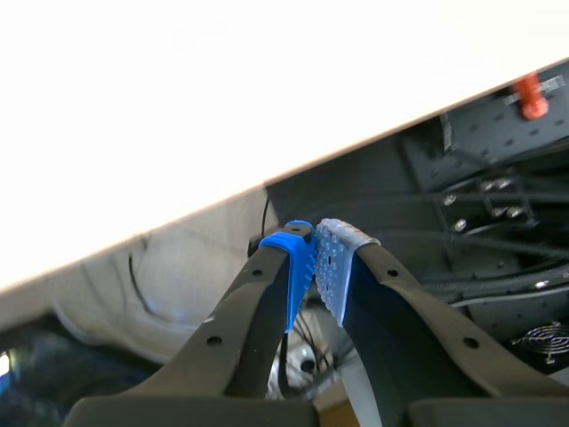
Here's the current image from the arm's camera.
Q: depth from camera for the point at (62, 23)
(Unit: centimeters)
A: about 15.2cm
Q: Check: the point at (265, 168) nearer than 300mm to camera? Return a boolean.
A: true
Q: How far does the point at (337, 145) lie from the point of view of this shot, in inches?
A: about 6.1in
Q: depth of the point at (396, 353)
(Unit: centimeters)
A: about 7.9cm
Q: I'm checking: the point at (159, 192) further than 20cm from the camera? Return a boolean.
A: false
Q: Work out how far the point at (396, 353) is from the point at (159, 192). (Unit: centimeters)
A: about 11.7cm
